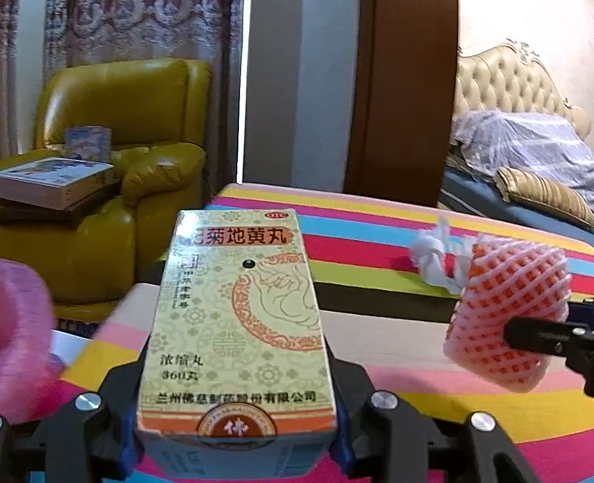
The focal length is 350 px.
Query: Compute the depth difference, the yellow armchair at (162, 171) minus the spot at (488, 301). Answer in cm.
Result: Approximately 74.5 cm.
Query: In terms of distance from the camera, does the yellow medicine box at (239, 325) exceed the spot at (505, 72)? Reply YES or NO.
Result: NO
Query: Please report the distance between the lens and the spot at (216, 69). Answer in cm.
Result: 156.7 cm, roughly.
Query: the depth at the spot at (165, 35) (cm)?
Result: About 148.0 cm.
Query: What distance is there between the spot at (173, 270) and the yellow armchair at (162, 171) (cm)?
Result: 90.2 cm or so.
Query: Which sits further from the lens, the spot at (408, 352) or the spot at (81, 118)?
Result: The spot at (81, 118), it's more distant.
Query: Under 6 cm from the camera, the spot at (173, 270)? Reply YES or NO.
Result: NO
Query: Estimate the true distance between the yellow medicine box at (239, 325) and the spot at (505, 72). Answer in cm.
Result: Around 262.4 cm, point to point.
